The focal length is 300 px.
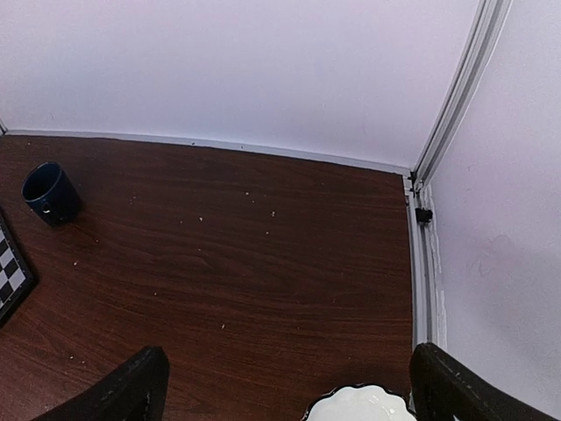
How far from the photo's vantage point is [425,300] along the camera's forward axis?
1.257 feet

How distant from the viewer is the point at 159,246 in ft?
1.366

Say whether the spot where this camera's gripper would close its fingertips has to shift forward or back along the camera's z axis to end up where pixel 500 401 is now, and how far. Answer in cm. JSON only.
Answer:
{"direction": "back", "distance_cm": 4.2}

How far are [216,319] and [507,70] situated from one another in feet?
1.631

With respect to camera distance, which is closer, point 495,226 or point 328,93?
point 495,226

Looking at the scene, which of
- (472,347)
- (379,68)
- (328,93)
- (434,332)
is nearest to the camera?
(472,347)

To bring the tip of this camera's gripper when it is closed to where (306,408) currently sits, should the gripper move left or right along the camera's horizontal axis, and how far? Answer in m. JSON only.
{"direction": "right", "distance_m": 0.023}

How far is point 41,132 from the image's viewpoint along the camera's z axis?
594 millimetres

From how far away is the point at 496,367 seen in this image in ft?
0.732

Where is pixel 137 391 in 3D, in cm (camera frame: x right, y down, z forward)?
(-4.6, 5.7, 7.3)

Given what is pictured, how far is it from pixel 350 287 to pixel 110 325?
0.335m

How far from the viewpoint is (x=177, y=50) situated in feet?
1.400

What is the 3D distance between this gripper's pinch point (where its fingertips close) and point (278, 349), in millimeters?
272

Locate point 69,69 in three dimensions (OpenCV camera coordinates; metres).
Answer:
(-0.451, -0.290, 0.463)

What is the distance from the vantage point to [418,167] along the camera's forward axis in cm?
53.3

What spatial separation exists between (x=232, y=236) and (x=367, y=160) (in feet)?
0.964

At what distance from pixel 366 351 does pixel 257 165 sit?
35.1 cm

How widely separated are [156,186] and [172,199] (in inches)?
1.85

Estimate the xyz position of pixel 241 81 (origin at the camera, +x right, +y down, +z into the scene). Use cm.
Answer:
(-7.3, -21.2, 46.2)

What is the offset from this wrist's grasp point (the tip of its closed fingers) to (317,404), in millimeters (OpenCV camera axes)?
(33, 151, 172)

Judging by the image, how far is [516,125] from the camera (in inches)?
10.48

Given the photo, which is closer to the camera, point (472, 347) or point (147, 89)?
point (472, 347)

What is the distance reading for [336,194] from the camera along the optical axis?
1.603ft

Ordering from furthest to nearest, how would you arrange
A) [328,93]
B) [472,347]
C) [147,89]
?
[147,89] > [328,93] > [472,347]

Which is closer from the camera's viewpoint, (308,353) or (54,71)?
(308,353)

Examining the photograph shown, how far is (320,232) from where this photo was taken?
442 mm

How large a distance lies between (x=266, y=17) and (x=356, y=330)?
0.449 meters
